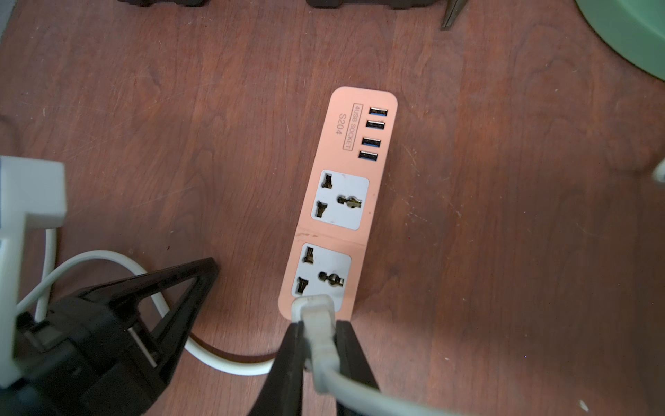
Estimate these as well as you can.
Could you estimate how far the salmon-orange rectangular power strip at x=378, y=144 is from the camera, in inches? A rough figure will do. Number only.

8

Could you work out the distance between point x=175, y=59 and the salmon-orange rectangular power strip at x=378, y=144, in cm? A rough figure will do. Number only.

24

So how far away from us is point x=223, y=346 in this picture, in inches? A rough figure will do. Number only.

7

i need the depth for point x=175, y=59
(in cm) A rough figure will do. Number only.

26

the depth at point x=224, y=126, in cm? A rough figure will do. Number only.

23

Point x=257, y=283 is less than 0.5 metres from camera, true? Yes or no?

Yes

